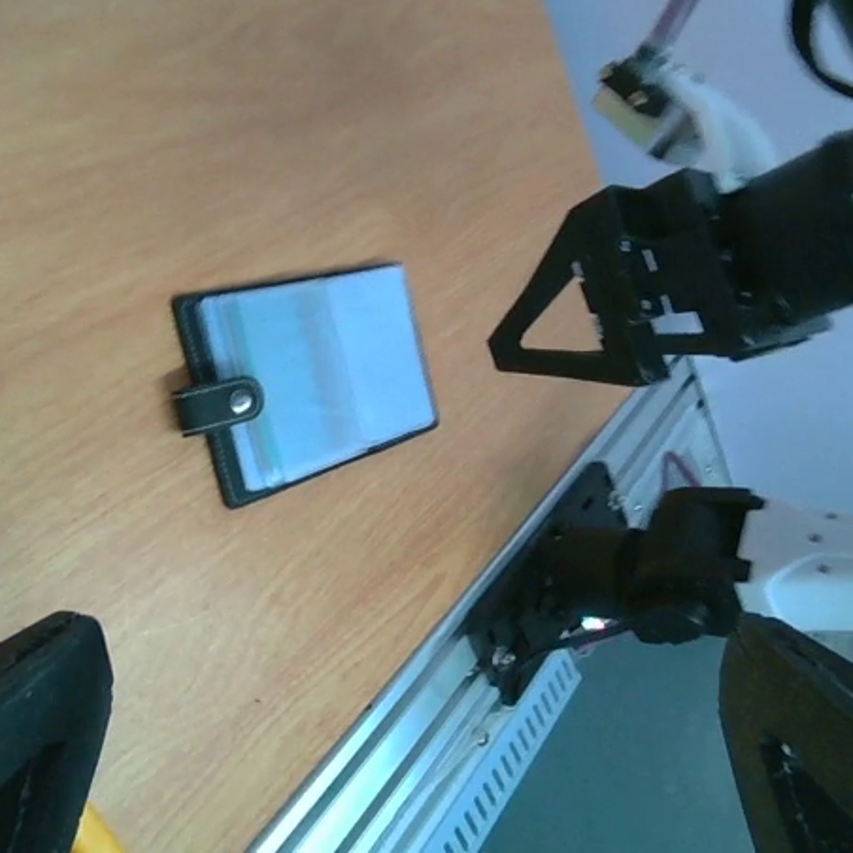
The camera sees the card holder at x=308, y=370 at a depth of 381mm.
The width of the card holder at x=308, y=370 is 98mm.
